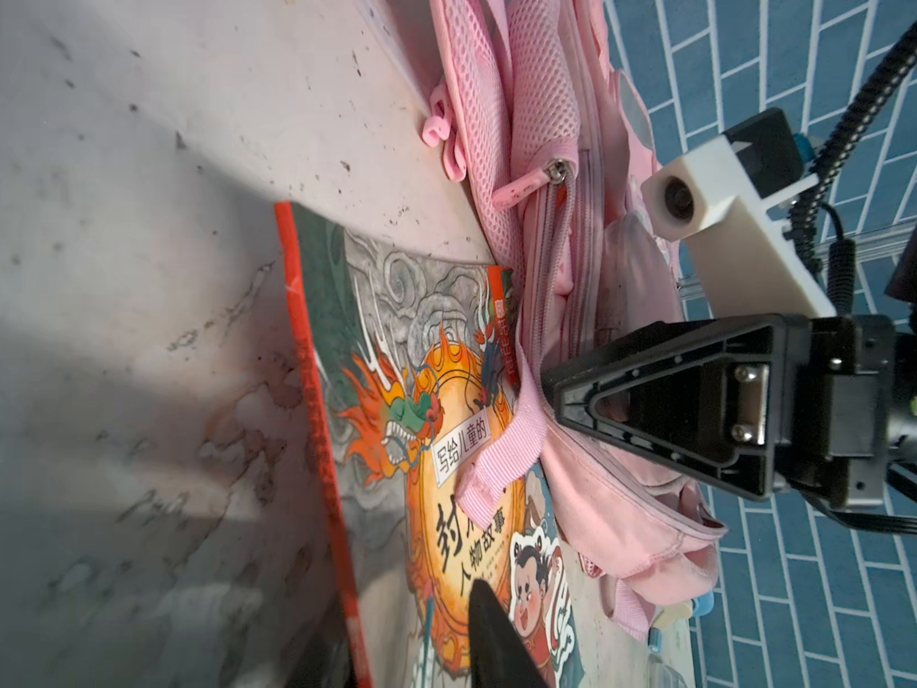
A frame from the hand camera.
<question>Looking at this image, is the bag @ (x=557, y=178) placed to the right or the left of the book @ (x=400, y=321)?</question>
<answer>right</answer>
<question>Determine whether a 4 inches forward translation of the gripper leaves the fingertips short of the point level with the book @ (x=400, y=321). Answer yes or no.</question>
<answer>no</answer>
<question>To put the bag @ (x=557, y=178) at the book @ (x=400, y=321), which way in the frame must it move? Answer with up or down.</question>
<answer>down</answer>
